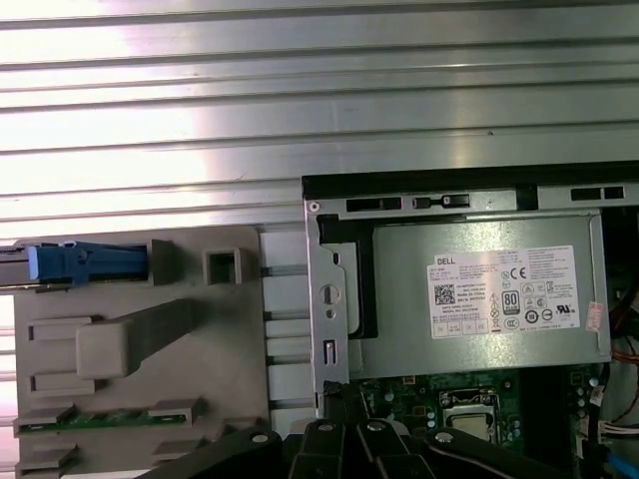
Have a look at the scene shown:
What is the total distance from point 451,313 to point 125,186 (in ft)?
0.989

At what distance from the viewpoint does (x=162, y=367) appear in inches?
13.57

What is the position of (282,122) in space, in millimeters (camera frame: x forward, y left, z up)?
(360, 35, 111)

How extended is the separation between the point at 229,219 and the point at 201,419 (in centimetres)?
17.8

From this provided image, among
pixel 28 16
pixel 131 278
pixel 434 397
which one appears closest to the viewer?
pixel 131 278

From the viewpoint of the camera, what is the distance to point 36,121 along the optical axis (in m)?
0.356

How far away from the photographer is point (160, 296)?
34.7 cm

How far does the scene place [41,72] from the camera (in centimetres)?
35.7

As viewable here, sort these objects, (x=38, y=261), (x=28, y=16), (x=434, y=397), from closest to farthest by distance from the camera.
(x=38, y=261)
(x=434, y=397)
(x=28, y=16)

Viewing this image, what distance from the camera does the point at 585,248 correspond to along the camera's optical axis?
202 mm

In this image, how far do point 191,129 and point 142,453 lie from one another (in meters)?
0.290

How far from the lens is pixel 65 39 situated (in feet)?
1.174

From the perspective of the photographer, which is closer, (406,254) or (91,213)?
(406,254)

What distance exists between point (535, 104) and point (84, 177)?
16.58 inches

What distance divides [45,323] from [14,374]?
0.205 ft

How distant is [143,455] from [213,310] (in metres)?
0.139

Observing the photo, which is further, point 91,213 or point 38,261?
point 91,213

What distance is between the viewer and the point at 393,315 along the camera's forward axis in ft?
0.651

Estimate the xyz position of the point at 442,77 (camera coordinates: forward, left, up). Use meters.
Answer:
(0.365, -0.114, 0.155)

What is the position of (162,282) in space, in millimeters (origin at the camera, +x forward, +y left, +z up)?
(327, 131, -32)

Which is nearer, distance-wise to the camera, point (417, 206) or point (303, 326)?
point (417, 206)

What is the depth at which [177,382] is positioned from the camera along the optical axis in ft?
1.131

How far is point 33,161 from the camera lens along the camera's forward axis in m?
0.354
